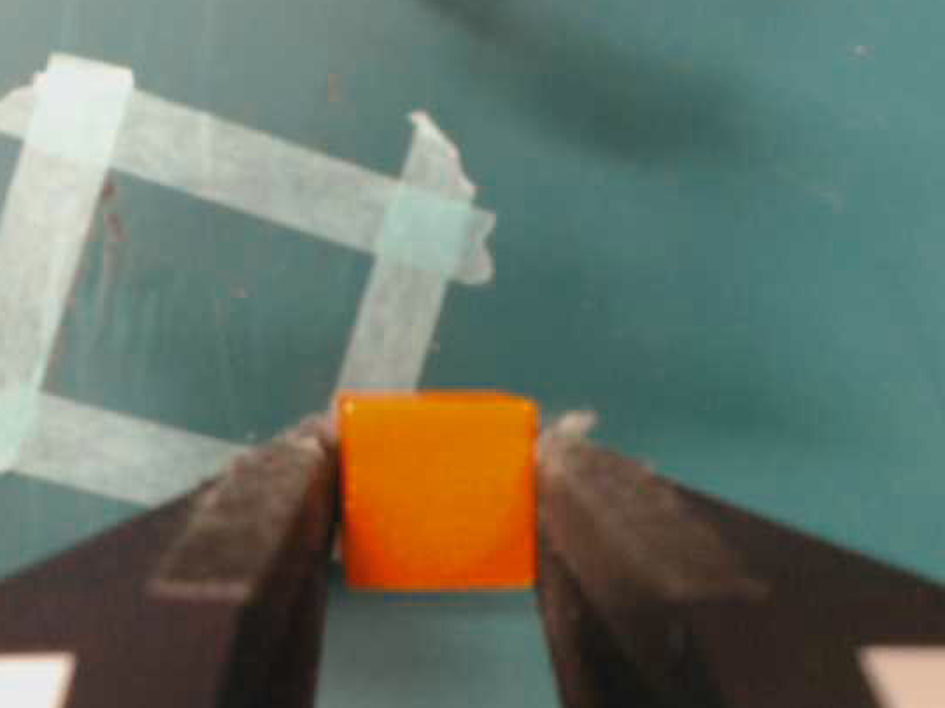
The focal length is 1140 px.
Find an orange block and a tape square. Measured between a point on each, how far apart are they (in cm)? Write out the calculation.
Orange block: pixel (437, 493), depth ≈ 14.6 cm
Tape square: pixel (200, 312), depth ≈ 16.3 cm
Difference in the image plane ≈ 4.1 cm
Depth difference = 16.3 - 14.6 = 1.7 cm
Distance = √(difference in the image plane² + depth difference²) = √(4.1² + 1.7²) = 4.4 cm
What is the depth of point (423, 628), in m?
0.17
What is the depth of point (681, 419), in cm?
18.1
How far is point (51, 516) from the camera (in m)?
0.16
